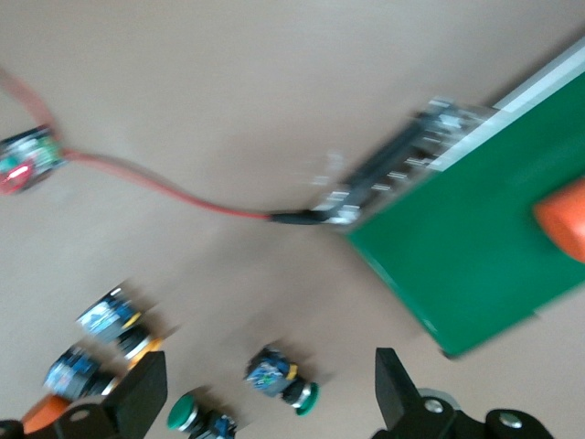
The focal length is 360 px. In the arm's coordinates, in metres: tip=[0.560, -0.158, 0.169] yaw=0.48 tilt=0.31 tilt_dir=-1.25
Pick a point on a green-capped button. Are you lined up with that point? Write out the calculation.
Green-capped button: at (279, 380)
Spot straight below the gripper: (292, 218)
Offset right in the image ≈ -0.017 m
Offset up in the image ≈ -0.171 m
Image right, in the arm's axes = (cos(yaw), sin(yaw)) = (cos(0.48), sin(0.48)) = (0.887, 0.462)
Image up, in the arm's axes = (-sin(yaw), cos(yaw)) = (-0.462, 0.887)
Move = offset right * image right + offset up * image up = -0.017 * (0.887, 0.462) + (-0.171) * (-0.462, 0.887) = (0.064, -0.160) m
Goal = tip + move = (0.560, -0.158) + (0.064, -0.160) = (0.624, -0.318) m
Distance to move = sqrt(0.064^2 + (-0.160)^2) = 0.172 m
Lined up (within 0.02 m)? 0.172 >= 0.02, so no
